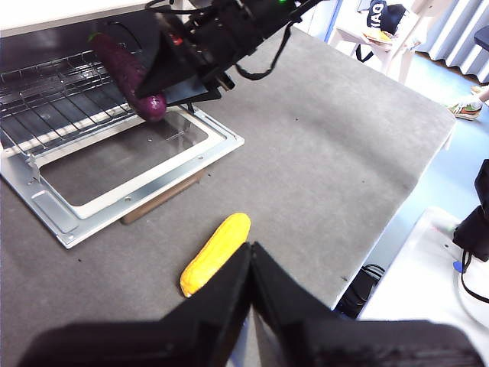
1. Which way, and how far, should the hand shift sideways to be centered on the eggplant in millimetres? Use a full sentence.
To line the gripper up with the eggplant, it needs to move 162 millimeters to the left.
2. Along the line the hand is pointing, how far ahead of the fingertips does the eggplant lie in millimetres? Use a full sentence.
Along the tool axis, the eggplant sits beyond the tool tip by 355 millimeters.
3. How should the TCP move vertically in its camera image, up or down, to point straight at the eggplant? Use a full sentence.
Going by the hand-eye camera, the hand must shift toward the eggplant up.
